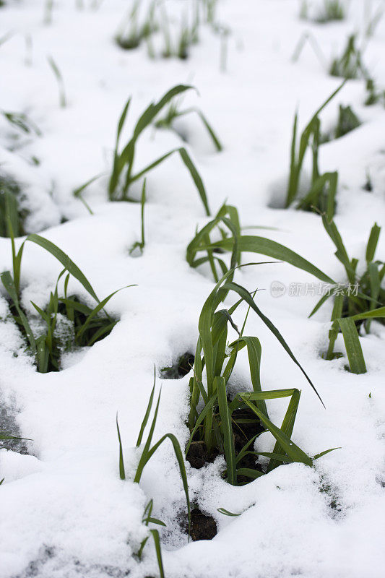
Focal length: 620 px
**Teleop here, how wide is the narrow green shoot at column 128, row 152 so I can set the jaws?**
About 10.0 centimetres across.

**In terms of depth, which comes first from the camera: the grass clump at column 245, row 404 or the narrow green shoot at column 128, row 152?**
The grass clump is the nearer one.

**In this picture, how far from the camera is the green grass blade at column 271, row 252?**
The green grass blade at column 271, row 252 sits about 54.1 centimetres away.

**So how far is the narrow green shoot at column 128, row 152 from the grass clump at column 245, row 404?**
My estimate is 31.4 centimetres.

